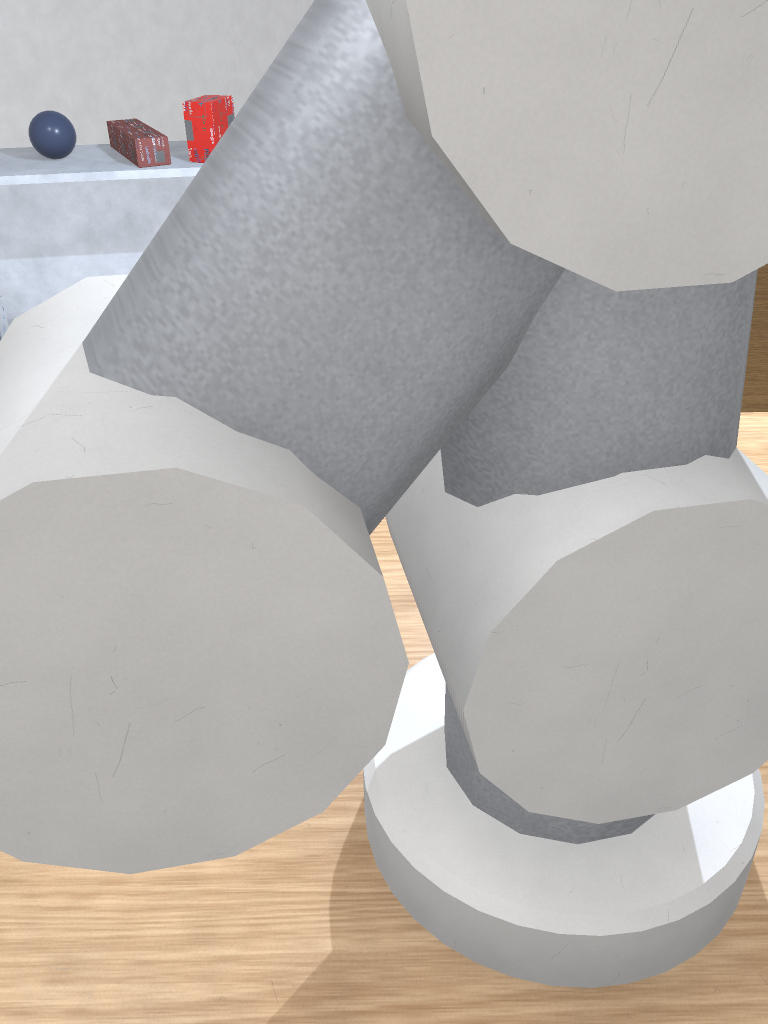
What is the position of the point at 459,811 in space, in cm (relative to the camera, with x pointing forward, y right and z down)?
(29.9, 2.5, 9.9)

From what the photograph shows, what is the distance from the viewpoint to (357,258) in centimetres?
17.1

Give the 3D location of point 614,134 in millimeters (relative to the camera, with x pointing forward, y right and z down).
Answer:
(155, 40, -65)

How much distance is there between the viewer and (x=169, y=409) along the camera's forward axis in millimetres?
176

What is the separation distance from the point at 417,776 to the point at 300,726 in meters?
0.13

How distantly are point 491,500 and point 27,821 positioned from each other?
0.13 metres

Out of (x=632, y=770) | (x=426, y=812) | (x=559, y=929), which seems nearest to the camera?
(x=632, y=770)

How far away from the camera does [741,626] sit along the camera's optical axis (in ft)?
0.74

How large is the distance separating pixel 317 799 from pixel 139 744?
0.145ft

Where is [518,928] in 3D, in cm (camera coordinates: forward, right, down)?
(26.9, 4.0, 12.4)

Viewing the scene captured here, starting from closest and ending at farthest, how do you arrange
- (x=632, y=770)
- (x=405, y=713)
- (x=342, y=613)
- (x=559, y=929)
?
(x=342, y=613) < (x=632, y=770) < (x=559, y=929) < (x=405, y=713)

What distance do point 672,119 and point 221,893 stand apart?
0.910ft

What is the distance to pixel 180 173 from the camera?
4.204ft

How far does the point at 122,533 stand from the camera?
0.529 ft

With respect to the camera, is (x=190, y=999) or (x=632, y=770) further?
(x=190, y=999)

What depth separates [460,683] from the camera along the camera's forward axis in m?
0.22

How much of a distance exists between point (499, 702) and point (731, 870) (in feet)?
0.39

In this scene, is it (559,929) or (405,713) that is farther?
(405,713)

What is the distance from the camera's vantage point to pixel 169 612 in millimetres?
172

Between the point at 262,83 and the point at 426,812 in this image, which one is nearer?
the point at 262,83

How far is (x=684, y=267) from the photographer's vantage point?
171 mm

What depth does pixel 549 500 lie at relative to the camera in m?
0.22

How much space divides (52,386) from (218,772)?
90mm
